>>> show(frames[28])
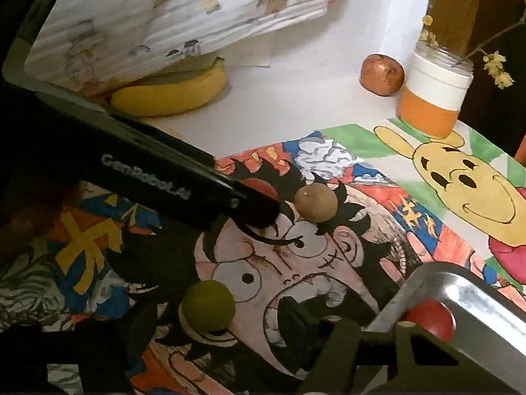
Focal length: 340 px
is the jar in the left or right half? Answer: Right
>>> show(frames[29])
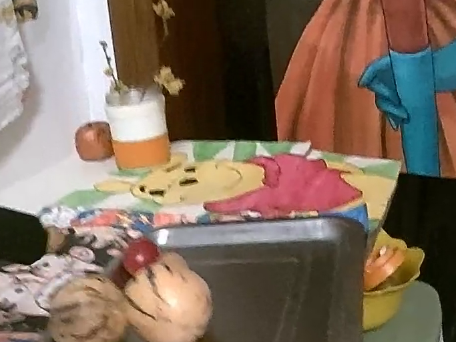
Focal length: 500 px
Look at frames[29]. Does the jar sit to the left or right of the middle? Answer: Left
